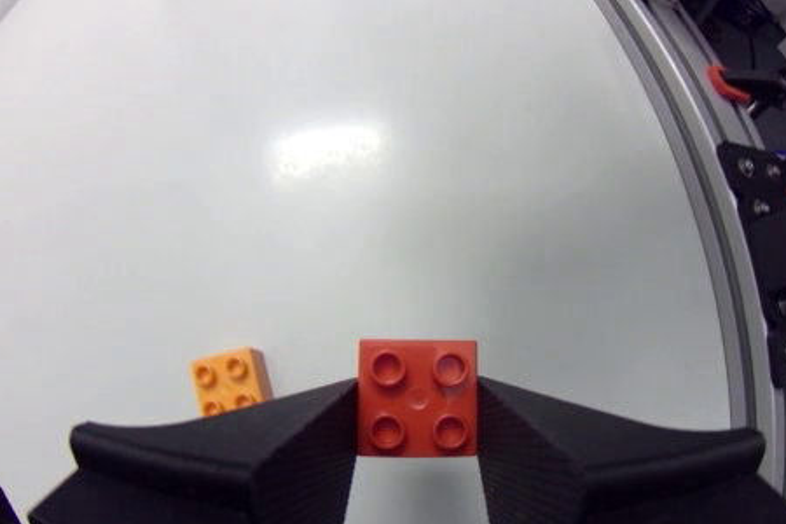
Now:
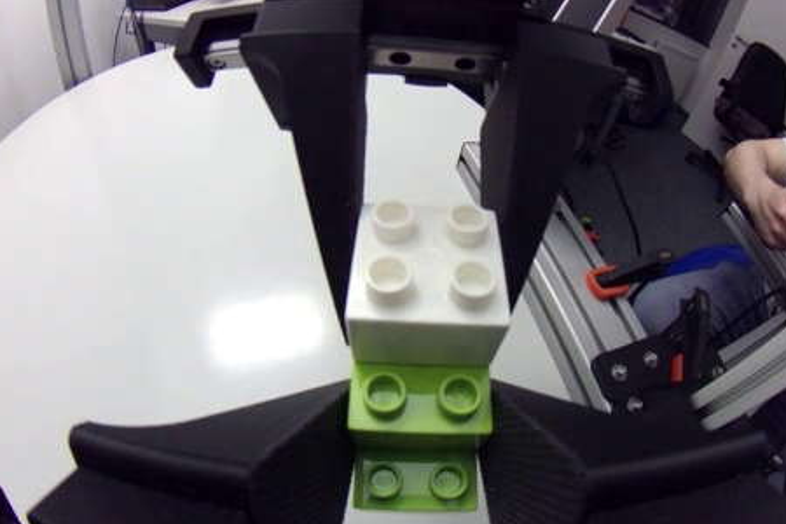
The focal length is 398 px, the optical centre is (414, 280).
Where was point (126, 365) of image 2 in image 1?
[167, 97]
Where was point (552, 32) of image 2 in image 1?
out of view
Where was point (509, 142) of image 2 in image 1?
out of view
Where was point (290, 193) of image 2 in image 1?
out of view
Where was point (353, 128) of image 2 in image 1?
moved
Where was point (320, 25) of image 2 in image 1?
out of view
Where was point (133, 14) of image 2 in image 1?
out of view
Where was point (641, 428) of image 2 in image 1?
on the gripper
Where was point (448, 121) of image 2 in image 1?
out of view
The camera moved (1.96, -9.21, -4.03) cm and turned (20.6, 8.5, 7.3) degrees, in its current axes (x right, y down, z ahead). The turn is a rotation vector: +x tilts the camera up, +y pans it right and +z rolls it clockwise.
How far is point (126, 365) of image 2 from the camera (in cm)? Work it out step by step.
Same point in image 1: (167, 97)
Lens distortion: too large to triangulate
Depth by eye: about 25.3 cm
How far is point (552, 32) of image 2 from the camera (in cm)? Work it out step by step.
Same point in image 1: out of view, so can't triangulate
Depth by eye: about 8.6 cm
